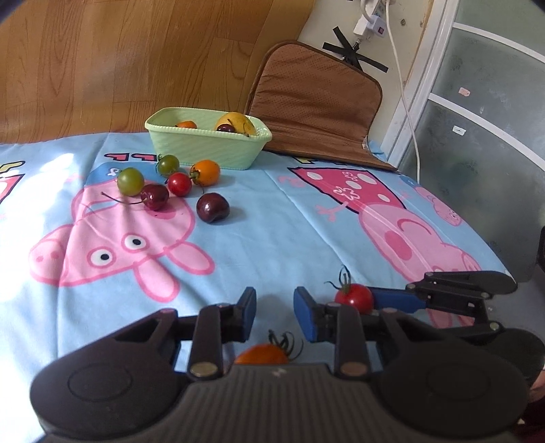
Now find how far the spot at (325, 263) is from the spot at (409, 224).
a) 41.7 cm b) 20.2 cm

b) 20.2 cm

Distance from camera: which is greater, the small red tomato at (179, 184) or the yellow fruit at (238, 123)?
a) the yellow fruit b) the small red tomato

a) the yellow fruit

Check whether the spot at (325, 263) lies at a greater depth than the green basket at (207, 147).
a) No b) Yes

a) No

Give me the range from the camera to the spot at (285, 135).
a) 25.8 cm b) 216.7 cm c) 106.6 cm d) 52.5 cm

d) 52.5 cm

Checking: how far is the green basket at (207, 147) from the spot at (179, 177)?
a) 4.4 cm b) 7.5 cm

b) 7.5 cm

